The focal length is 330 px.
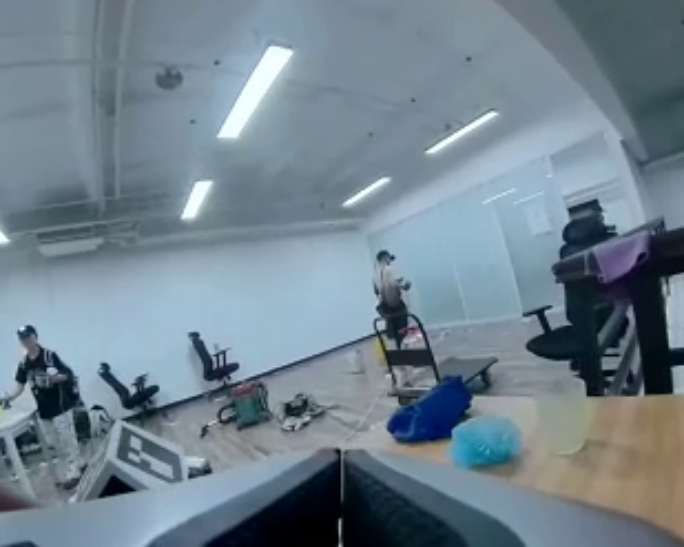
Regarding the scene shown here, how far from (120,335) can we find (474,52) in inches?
259.93

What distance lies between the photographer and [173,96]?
3.217m

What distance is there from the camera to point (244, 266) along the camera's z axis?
6039 mm

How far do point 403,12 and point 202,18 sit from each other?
2.000m

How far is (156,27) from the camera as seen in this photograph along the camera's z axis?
2.287m

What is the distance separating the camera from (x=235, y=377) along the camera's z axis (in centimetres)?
552.7

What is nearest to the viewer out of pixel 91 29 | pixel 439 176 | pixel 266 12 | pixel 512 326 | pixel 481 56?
pixel 91 29

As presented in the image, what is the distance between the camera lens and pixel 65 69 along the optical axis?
84.41 inches

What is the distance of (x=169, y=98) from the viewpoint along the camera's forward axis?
10.586ft

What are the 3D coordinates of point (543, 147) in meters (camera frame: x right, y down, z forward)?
(3.047, -1.935, 4.498)

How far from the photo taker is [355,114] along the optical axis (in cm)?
472.5

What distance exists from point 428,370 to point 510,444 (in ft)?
7.383

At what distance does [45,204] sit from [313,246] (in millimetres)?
4763

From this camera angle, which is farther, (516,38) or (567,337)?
(516,38)

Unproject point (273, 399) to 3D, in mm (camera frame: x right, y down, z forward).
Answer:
(-896, 1646, 4139)

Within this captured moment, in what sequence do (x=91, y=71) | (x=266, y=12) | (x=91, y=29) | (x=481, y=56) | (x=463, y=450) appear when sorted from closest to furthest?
(x=463, y=450) → (x=91, y=29) → (x=91, y=71) → (x=266, y=12) → (x=481, y=56)

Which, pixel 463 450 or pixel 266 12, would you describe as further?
pixel 266 12

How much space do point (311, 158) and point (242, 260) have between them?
2.221m

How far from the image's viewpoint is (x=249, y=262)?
609.6 cm

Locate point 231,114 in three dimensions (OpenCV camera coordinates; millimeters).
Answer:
(-954, -1389, 2684)

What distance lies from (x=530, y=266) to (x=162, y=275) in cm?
603.1

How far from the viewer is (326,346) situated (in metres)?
6.581

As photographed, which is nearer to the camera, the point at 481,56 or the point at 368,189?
the point at 481,56
